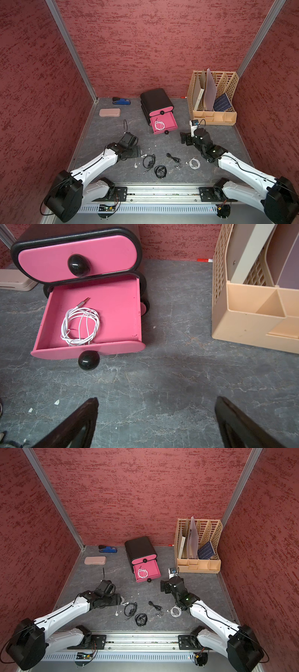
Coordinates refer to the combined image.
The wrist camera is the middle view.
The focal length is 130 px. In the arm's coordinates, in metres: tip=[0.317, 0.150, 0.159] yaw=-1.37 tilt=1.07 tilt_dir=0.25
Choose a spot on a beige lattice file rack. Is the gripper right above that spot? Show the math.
Beige lattice file rack: at (249, 320)
Spot straight below the gripper: (162, 416)
Offset right in the image: about 0.152 m
Offset up in the image: about 0.124 m
Image right, in the arm's axes = (cos(yaw), sin(yaw)) = (cos(-1.37), sin(-1.37)) = (0.199, -0.980)
Image up, in the arm's axes = (-sin(yaw), cos(yaw)) = (0.980, 0.199)
Move = offset right * image right + offset up * image up = 0.152 * (0.199, -0.980) + 0.124 * (0.980, 0.199) = (0.152, -0.124) m
Target = tip + move = (0.317, 0.150) + (0.152, -0.124) = (0.469, 0.026) m
Length of the move = sqrt(0.152^2 + (-0.124)^2) = 0.196 m
Lined up (within 0.02 m)? 0.196 >= 0.02, so no
